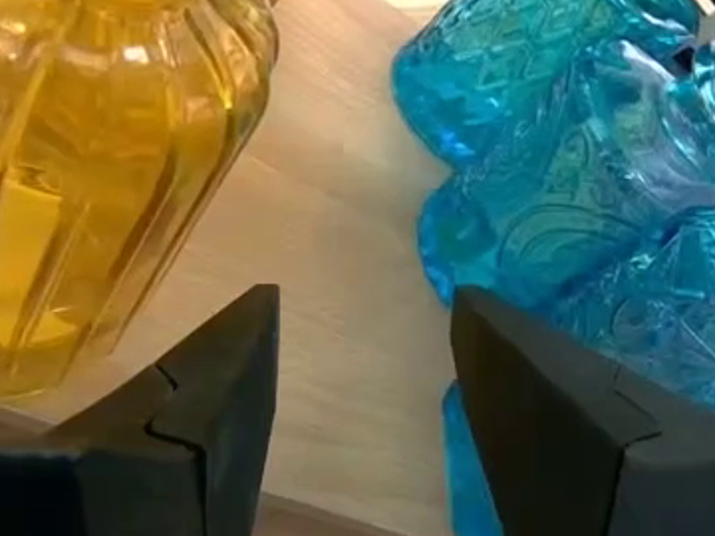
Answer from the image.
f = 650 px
side shift to align with the teal vases at pixel [610, 179]: Right 57mm
wrist image vertical delta from the gripper axis to the teal vases at pixel [610, 179]: Up 10mm
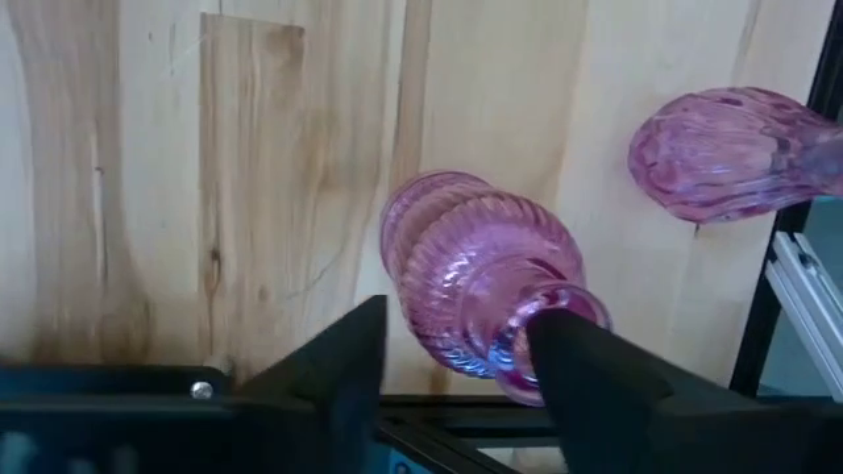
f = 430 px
side shift to align with the pink ribbed vase at pixel [481, 275]: Right 4mm
wrist image vertical delta from the gripper axis to the pink ribbed vase at pixel [481, 275]: Up 11mm
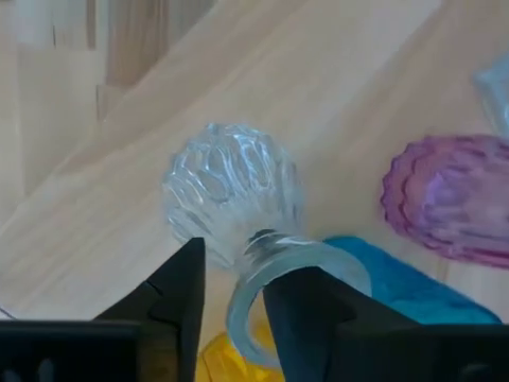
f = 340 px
side shift to align with the pink vase at pixel [469, 202]: Right 113mm
wrist image vertical delta from the gripper axis to the teal vase at pixel [395, 280]: Down 34mm
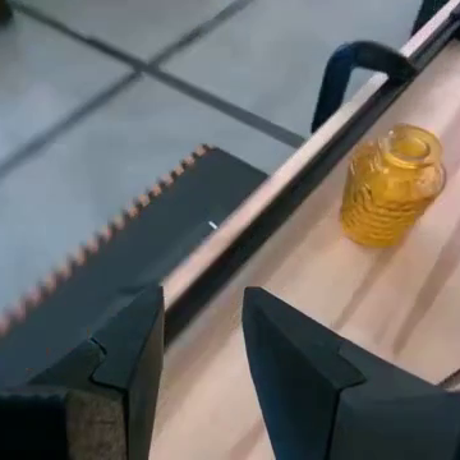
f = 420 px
side shift to align with the ribbed amber vase at pixel [394, 185]: Right 162mm
